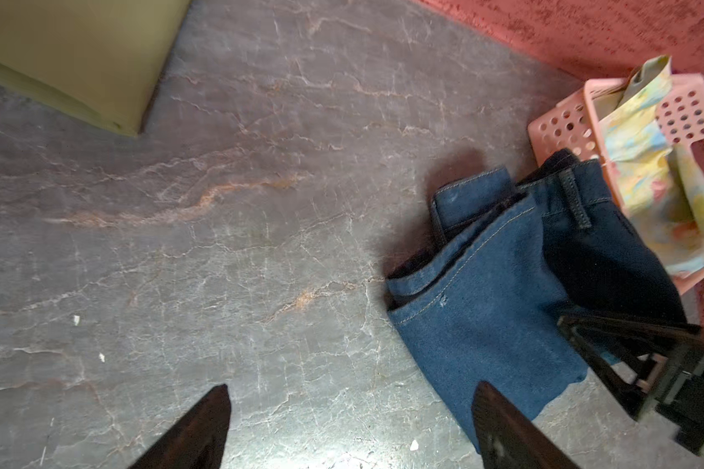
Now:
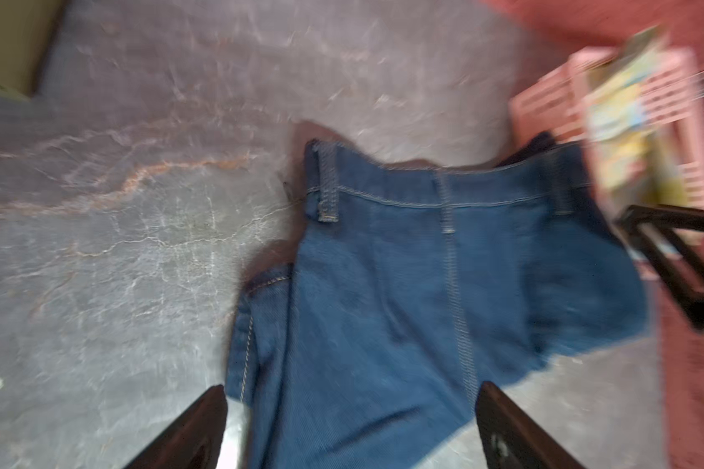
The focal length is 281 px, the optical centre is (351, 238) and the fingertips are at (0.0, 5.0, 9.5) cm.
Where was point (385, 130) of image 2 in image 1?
[412, 154]
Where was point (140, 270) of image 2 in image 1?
[209, 270]
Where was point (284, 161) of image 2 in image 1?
[325, 182]
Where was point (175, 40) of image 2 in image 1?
[242, 87]
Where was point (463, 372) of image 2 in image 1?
[497, 379]
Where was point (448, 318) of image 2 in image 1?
[473, 325]
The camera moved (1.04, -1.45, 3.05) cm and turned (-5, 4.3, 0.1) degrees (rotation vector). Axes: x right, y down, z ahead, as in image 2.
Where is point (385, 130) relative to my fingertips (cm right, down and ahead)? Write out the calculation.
Match in image 1: (412, 154)
Lens distortion: small
Without the rotation = (412, 154) rotated by (5, -4.3, -0.1) degrees = (392, 128)
Parallax in x = 392 - 385 = 7 px, too small to triangulate
Estimated depth: about 28.4 cm
Right of the camera: about 3.5 cm
Down from the camera: about -10.3 cm
Offset = (right, down, depth) - fingertips = (3.5, -10.3, 28.4) - (0.0, 5.0, 9.5) = (3.5, -15.3, 18.9) cm
Between the fingers? no
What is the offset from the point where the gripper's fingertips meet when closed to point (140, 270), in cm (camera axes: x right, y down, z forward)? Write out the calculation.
Match in image 1: (209, 270)
Lens distortion: small
Without the rotation = (209, 270) rotated by (5, -4.3, -0.1) degrees = (182, 246)
Parallax in x = 182 - 140 = 42 px
Pixels from centre = 182 - 351 = -169 px
Depth = (focal length * move right - pixels from centre * move ahead) / parallax = (281 * 1.04 - (-169) * 3.05) / 42 = (292.24 - (-515.45)) / 42 = 807.69 / 42 = 19.2 cm
Right of the camera: about -14.4 cm
Down from the camera: about 2.0 cm
Offset = (right, down, depth) - fingertips = (-14.4, 2.0, 19.2) - (0.0, 5.0, 9.5) = (-14.4, -3.0, 9.7) cm
Between the fingers? no
